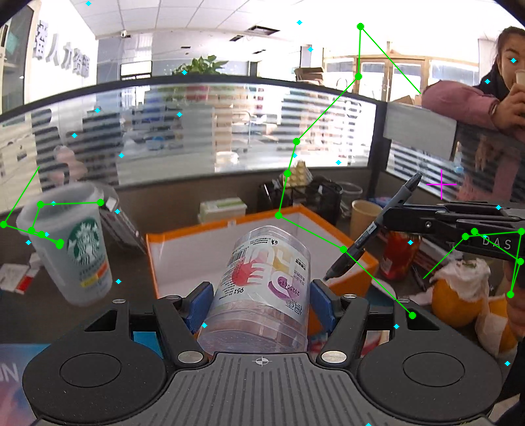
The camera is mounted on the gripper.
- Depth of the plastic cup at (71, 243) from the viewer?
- Its depth is about 10.5 inches.
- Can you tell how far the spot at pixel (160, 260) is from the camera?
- 14.5 inches or so.
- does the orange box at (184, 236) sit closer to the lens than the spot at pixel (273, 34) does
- Yes.
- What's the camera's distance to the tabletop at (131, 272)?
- Roughly 16.3 inches.
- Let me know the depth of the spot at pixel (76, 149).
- That's 14.3 inches.
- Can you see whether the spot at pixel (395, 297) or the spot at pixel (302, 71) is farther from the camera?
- The spot at pixel (302, 71) sits farther back.
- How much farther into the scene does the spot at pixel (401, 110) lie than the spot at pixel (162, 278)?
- My estimate is 7.4 inches.
